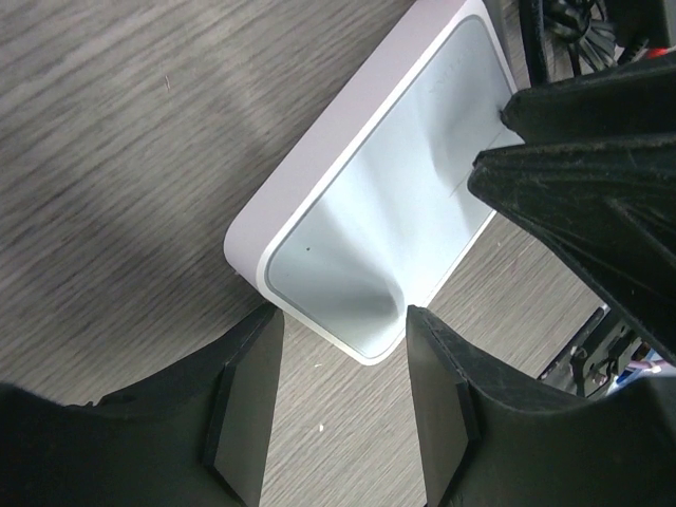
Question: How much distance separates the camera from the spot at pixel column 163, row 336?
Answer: The spot at pixel column 163, row 336 sits about 0.133 m away.

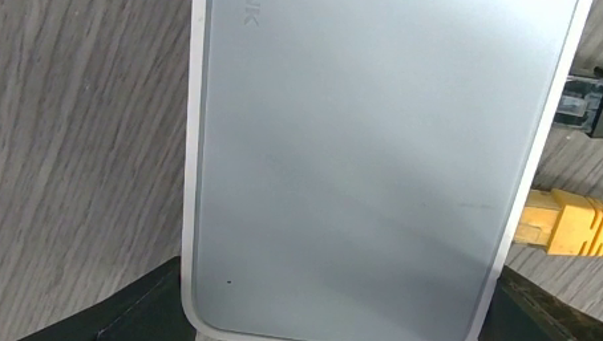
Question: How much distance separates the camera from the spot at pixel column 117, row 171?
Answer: The spot at pixel column 117, row 171 sits about 0.142 m away.

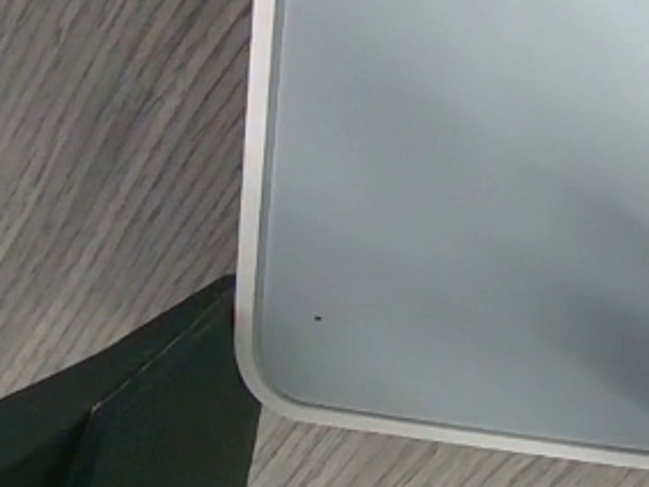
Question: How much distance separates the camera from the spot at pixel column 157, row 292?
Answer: The spot at pixel column 157, row 292 sits about 0.159 m away.

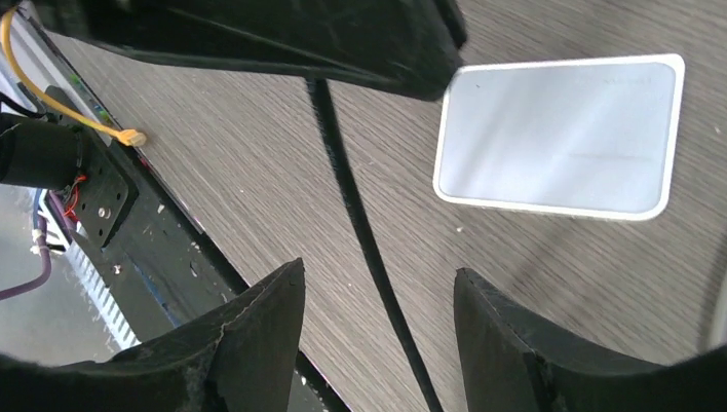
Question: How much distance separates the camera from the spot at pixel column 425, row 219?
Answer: The spot at pixel column 425, row 219 sits about 0.252 m away.

